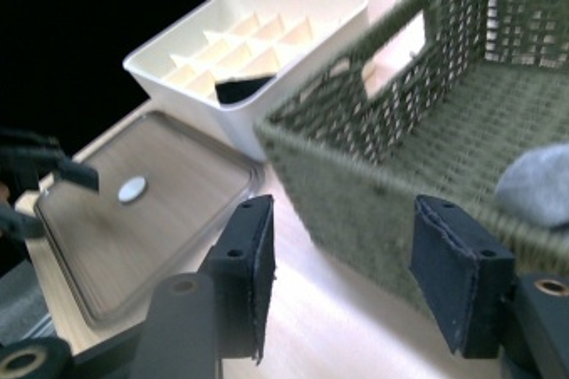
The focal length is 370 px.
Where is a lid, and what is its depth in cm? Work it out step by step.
Location: (125, 232)
Edge pixels: (62, 270), (218, 145)
Span in the image = √((218 - 62)² + (270 - 145)²) = 200 px
Real span ≈ 20.2 cm
Depth = focal length × real span / span in the image = 370 × 20.2 / 200 = 37.4 cm
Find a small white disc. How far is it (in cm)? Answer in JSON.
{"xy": [133, 188], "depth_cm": 41.1}
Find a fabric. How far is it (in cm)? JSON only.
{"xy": [564, 178], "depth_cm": 20.0}
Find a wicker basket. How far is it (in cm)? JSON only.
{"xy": [531, 71], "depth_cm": 32.7}
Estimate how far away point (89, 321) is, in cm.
30.4
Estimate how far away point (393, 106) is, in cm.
29.0
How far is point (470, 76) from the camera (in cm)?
34.9
